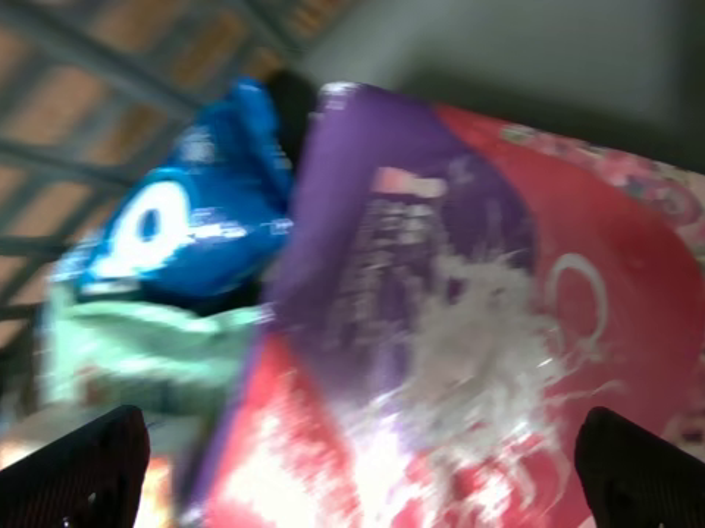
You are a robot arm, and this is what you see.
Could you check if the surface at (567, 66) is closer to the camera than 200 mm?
Yes.
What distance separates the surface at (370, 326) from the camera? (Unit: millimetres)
118 mm.
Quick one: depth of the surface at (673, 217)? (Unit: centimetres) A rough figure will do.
11 cm.
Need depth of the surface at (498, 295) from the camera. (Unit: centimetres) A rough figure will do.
11 cm.
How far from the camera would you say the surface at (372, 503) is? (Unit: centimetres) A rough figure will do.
12 cm.
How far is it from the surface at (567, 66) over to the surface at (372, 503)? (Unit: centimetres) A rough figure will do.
15 cm.
